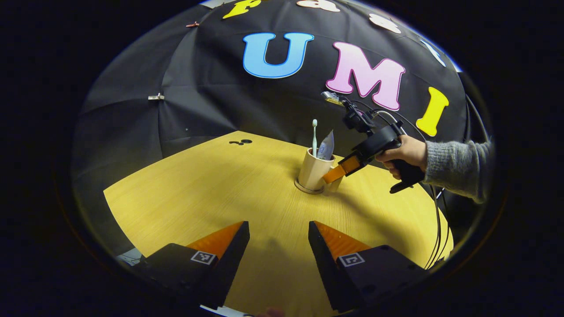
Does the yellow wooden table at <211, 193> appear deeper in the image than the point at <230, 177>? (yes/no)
No
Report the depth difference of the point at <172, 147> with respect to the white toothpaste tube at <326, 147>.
10.6 inches
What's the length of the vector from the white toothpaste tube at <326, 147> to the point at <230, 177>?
10.6 inches
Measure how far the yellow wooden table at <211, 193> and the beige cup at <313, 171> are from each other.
9.8 inches
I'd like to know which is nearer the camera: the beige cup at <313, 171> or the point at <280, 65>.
The beige cup at <313, 171>
